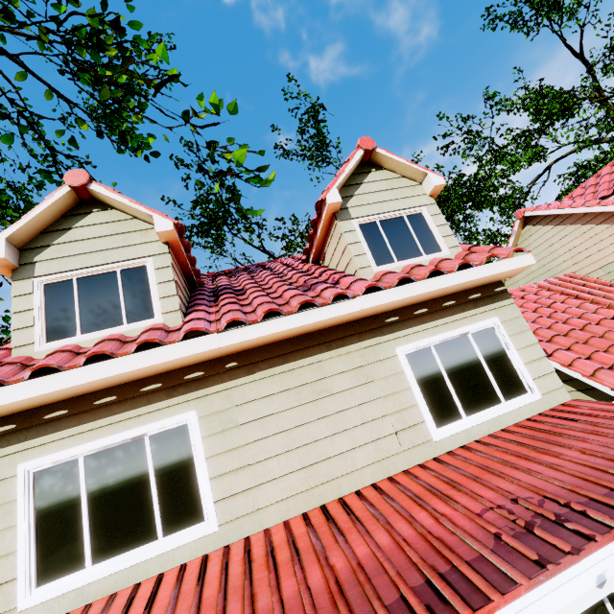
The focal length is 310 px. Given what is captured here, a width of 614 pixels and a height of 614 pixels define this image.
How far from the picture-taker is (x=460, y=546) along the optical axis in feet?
8.46

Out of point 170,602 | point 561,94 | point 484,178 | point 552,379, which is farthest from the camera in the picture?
point 484,178

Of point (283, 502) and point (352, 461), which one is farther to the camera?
point (352, 461)

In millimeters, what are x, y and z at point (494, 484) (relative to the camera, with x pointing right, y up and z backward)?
(2007, -1894, -3285)

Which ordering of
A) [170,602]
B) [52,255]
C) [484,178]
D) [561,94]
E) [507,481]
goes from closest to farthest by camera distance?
[170,602], [507,481], [52,255], [561,94], [484,178]

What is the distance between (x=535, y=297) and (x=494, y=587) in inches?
378

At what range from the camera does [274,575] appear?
2.83 meters

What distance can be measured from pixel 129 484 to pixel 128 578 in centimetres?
92

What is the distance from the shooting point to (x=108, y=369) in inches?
142

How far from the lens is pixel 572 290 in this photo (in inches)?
380

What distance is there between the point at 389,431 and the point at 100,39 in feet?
28.3

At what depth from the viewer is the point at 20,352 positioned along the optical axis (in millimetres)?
3990

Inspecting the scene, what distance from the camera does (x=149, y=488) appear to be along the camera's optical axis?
12.1ft

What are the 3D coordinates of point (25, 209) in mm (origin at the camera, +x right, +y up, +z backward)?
(-8663, 2996, -9445)

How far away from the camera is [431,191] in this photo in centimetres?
598

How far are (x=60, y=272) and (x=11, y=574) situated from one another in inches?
140

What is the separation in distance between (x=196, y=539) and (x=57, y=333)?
322cm

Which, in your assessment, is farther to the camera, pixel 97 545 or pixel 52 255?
pixel 52 255

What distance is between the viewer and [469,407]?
464cm

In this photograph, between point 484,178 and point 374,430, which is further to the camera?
point 484,178

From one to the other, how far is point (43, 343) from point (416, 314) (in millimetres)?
5413

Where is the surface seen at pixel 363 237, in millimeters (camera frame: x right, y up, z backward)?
(1007, 1248, -5508)

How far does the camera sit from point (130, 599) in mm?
3070
